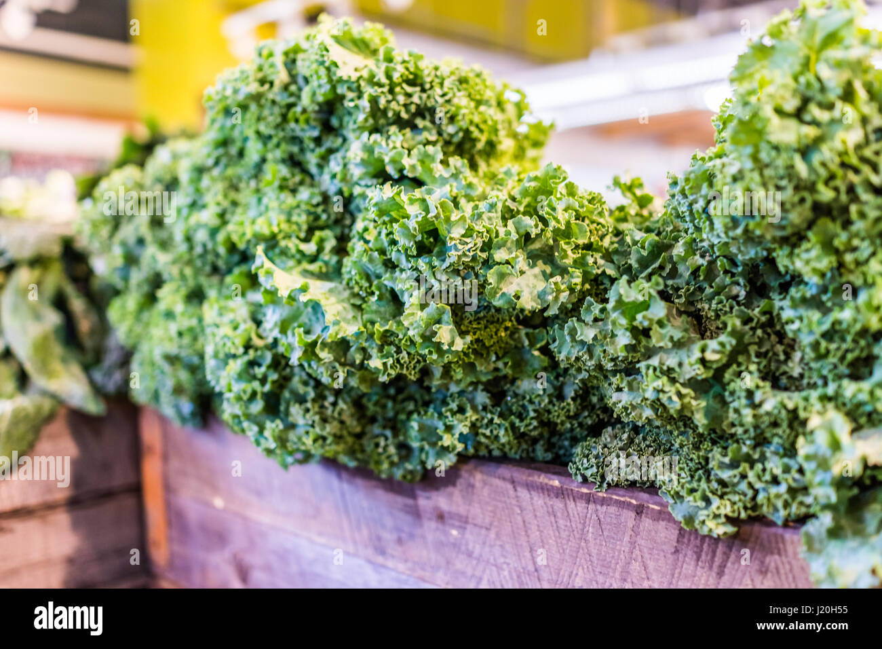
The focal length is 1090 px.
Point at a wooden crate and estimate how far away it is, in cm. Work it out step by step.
Pixel: (422, 525)
Edges: (146, 504), (802, 563)
Apparent size = sqrt((802 - 146)^2 + (563 - 504)^2) = 659 px
Real size ≈ 55.0 cm
Depth = focal length * real size / apparent size = 1090 * 55.0 / 659 = 91.0 cm
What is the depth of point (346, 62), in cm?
84.2
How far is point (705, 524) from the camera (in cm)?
73.7
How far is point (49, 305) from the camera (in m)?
1.158
